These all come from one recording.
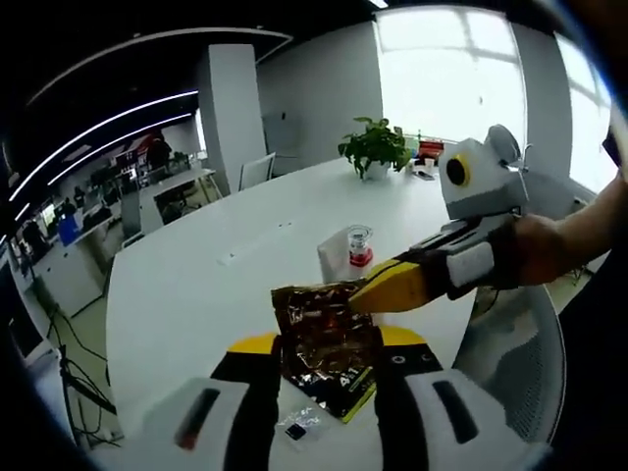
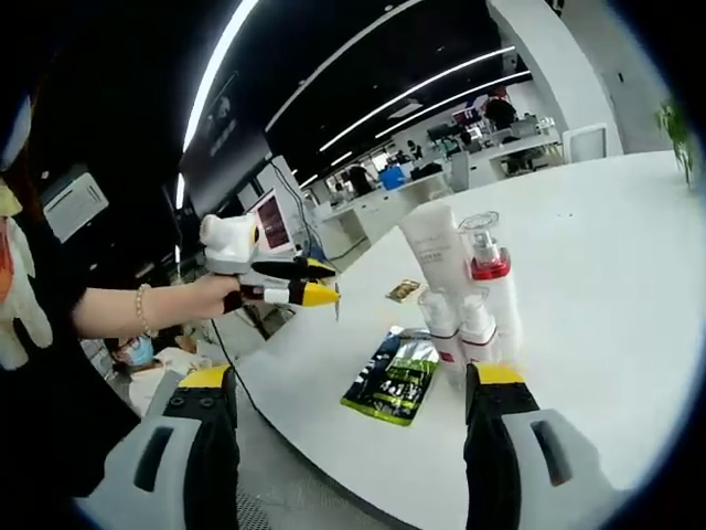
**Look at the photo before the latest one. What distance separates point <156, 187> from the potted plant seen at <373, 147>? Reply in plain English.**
The Euclidean distance from point <156, 187> to the potted plant seen at <373, 147> measures 2.660 meters.

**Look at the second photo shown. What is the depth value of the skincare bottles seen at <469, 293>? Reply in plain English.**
The camera is separated from the skincare bottles seen at <469, 293> by 0.177 meters.

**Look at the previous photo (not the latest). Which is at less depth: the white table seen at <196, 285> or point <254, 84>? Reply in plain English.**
Looking at the white table seen at <196, 285> and point <254, 84>, what sits nearer the lens is the white table seen at <196, 285>.

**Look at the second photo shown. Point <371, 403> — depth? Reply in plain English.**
The distance between the lens and point <371, 403> is 0.259 meters.

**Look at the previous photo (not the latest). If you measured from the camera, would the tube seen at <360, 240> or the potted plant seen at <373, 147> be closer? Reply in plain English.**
In the comparison between the tube seen at <360, 240> and the potted plant seen at <373, 147>, the closer to the camera is the tube.

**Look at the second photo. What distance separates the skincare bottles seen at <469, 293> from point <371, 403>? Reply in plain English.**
The direct distance between the skincare bottles seen at <469, 293> and point <371, 403> works out to 0.187 meters.

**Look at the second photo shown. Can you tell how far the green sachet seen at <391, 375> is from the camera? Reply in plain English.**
Measured from the camera, the green sachet seen at <391, 375> is 0.286 meters away.

